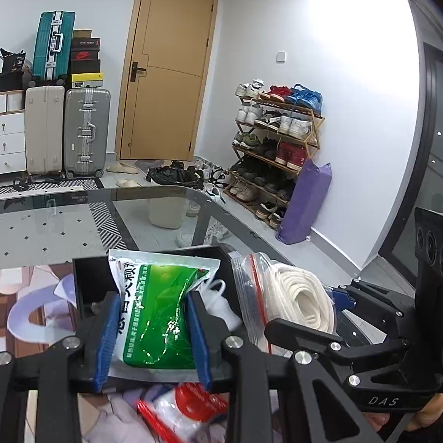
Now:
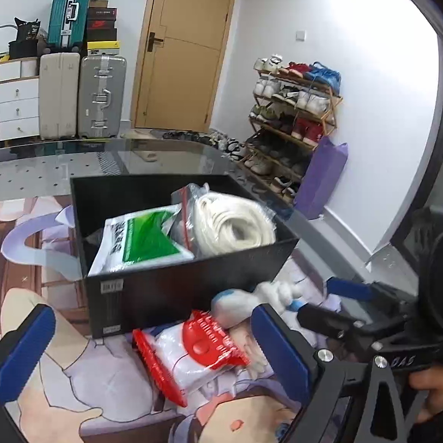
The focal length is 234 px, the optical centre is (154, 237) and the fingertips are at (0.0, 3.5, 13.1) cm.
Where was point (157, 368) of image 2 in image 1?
[161, 429]
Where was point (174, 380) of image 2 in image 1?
[175, 436]
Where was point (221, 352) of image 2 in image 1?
[209, 408]
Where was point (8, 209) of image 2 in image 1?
[7, 280]
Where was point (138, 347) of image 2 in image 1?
[142, 413]
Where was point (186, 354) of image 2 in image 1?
[181, 414]
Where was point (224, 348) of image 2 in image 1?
[211, 404]
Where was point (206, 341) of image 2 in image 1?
[196, 401]
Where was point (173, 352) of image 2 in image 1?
[172, 415]
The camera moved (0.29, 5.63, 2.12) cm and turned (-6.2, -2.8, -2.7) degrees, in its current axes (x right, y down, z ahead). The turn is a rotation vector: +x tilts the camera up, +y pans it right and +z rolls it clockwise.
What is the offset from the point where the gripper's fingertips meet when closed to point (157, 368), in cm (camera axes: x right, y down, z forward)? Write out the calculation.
Match in image 1: (161, 429)
Lens distortion: too large to triangulate
Estimated depth ≈ 13.8 cm
Right of the camera ≈ 0.3 cm
Down from the camera ≈ 8.7 cm
Offset = (right, down, depth) − fingertips = (0.3, 8.7, 13.8) − (0.0, 3.5, 13.1) = (0.3, 5.2, 0.7) cm
Between the fingers? no
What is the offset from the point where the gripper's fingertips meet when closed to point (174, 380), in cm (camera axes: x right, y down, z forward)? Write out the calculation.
Match in image 1: (175, 436)
Lens distortion: too large to triangulate
Estimated depth ≈ 12.9 cm
Right of the camera ≈ 1.3 cm
Down from the camera ≈ 9.1 cm
Offset = (right, down, depth) − fingertips = (1.3, 9.1, 12.9) − (0.0, 3.5, 13.1) = (1.3, 5.6, -0.2) cm
Between the fingers? no
